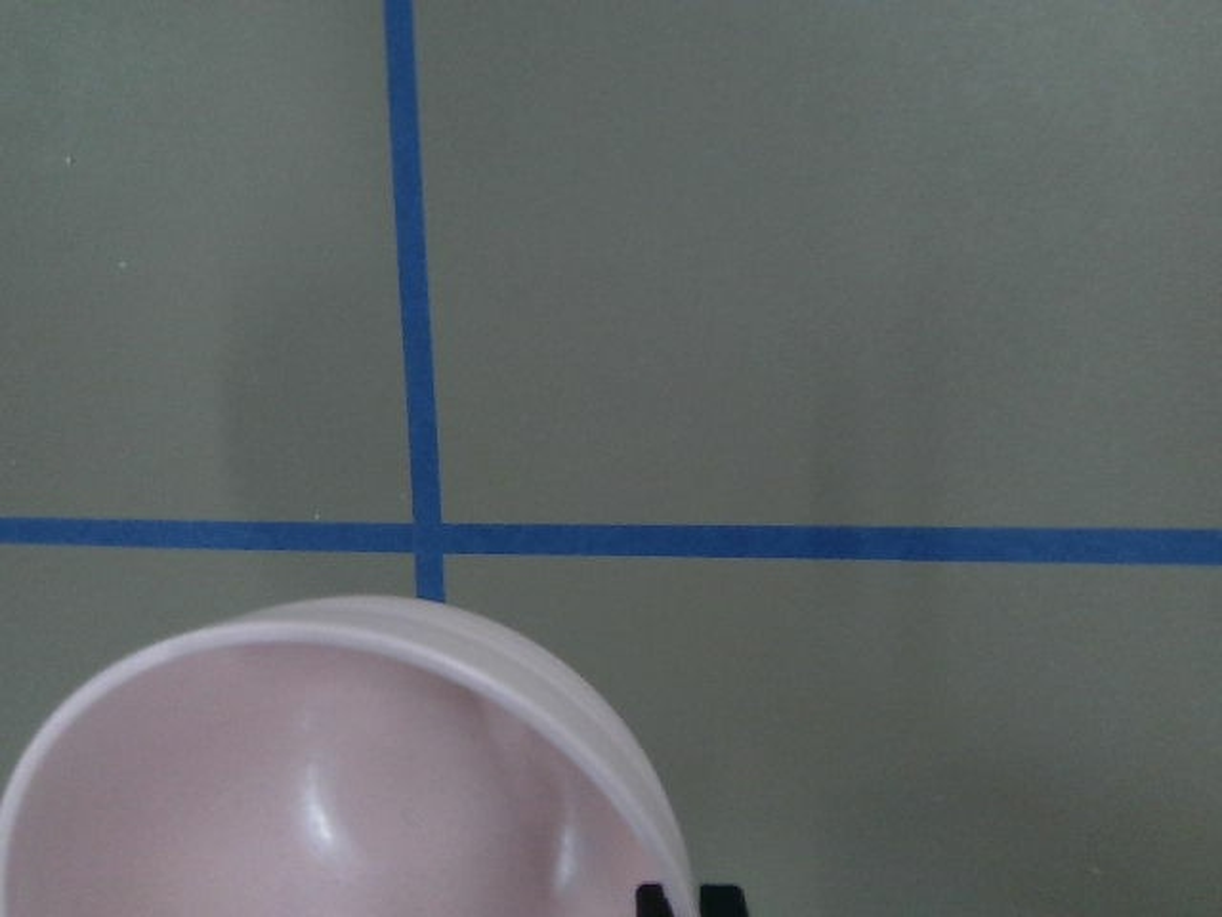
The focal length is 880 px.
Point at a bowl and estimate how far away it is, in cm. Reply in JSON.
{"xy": [306, 805], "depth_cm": 19.7}
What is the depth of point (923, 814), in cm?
25.9
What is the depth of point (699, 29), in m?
0.259
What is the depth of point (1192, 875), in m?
0.244
